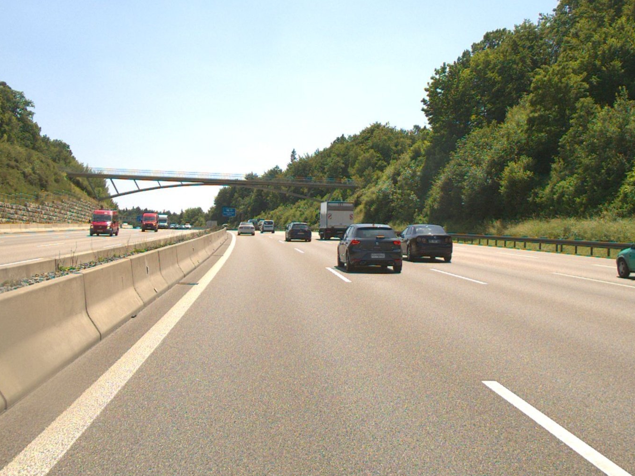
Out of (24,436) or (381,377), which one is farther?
(381,377)

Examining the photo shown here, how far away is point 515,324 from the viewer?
38.8 feet

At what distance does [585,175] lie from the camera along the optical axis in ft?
186

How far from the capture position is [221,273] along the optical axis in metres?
21.9

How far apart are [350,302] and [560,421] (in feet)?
27.9

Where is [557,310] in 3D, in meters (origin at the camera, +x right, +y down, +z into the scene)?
(4.23, 1.22, 13.66)

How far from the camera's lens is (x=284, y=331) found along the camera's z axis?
1064 cm

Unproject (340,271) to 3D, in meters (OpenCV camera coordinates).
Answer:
(0.68, 0.98, 23.26)

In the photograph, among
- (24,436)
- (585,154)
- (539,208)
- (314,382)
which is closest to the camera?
(24,436)

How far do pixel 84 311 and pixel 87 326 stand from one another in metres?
0.27

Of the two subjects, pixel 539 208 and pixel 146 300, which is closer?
pixel 146 300

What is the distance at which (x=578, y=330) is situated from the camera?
36.4 ft

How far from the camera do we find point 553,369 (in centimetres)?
821

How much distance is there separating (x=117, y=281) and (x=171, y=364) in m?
3.59

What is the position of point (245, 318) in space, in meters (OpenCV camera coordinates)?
(-1.14, 1.22, 12.06)

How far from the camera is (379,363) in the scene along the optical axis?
8.20 m

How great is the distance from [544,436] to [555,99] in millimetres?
67494

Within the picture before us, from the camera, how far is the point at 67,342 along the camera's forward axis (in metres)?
8.03

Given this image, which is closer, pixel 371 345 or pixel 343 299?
pixel 371 345

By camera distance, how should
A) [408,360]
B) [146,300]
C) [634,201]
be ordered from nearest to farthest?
[408,360] → [146,300] → [634,201]

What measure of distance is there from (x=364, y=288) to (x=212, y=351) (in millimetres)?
8905

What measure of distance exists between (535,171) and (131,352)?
66.0m

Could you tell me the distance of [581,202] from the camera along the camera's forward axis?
5544 cm
